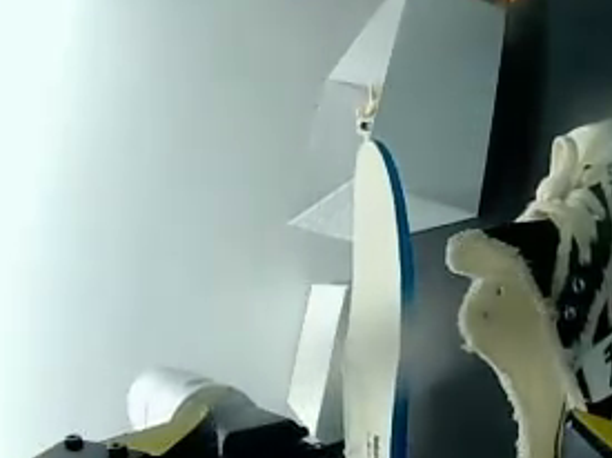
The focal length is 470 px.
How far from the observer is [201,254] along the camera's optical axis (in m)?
1.628

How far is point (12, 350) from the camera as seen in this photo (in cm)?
140.8

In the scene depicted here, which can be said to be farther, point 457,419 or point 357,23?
point 357,23

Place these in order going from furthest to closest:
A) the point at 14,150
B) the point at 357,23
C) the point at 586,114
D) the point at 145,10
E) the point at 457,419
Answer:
the point at 357,23, the point at 145,10, the point at 14,150, the point at 457,419, the point at 586,114

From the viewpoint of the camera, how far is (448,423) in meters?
0.427

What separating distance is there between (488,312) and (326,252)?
4.790ft

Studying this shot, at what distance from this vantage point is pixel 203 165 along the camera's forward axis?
165.5 cm

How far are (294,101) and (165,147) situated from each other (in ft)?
1.692

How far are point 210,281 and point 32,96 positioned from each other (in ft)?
3.265

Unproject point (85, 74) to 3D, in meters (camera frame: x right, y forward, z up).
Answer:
(-0.853, 1.570, 0.581)

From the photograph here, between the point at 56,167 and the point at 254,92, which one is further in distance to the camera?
the point at 254,92

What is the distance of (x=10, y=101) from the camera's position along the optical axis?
1.482 m

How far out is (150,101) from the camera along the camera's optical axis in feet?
5.327

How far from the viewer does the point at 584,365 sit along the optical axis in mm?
206

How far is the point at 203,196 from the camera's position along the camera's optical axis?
5.403 feet

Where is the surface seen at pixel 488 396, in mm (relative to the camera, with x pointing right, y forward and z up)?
(161, 379, -152)

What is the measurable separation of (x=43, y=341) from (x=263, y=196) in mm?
970

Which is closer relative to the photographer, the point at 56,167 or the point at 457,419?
the point at 457,419

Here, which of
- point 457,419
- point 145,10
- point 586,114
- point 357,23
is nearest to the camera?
point 586,114

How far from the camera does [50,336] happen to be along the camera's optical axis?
145.8 cm

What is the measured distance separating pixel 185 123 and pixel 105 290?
2.139 feet

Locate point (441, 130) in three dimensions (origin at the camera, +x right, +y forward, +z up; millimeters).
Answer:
(144, 485, 109)

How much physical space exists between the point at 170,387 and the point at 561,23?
54.1 cm
